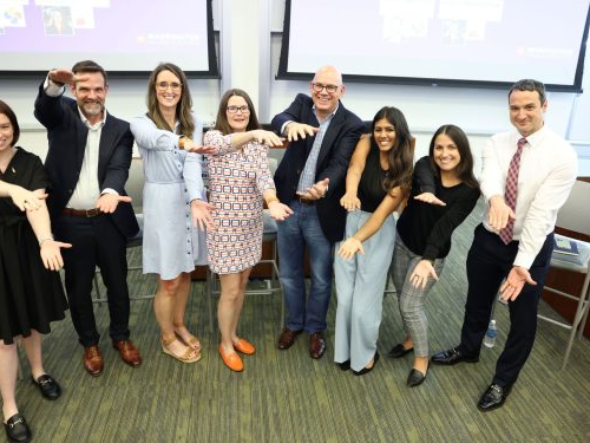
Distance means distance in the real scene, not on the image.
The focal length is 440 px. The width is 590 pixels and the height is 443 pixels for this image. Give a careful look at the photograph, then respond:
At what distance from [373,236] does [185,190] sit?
987mm

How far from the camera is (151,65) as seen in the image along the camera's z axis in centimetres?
460

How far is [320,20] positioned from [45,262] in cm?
392

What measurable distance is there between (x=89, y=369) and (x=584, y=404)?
8.97ft

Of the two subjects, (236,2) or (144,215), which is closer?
(144,215)

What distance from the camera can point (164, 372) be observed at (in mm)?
2546

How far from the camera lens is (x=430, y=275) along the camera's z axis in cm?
218

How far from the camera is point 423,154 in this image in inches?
220

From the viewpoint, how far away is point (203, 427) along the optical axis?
217 cm

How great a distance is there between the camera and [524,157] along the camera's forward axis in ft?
6.69

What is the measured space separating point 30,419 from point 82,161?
4.21ft

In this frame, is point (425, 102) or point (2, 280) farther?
point (425, 102)

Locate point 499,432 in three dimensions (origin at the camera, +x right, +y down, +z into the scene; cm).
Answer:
(102, 105, 218)

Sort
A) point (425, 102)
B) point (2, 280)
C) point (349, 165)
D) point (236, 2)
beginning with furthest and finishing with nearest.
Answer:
point (425, 102) → point (236, 2) → point (349, 165) → point (2, 280)

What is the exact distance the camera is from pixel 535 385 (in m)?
2.52

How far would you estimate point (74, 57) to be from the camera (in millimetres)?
4472

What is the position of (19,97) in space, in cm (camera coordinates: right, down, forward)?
(-281, -126, 457)

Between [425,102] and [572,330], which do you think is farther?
[425,102]

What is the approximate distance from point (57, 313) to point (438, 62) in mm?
4669

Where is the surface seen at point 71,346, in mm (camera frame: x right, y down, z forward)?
(-1372, 768, 2747)

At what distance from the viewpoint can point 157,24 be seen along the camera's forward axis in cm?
448

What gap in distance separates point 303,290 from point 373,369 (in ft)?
2.03

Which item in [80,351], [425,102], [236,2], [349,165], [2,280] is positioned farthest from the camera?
[425,102]
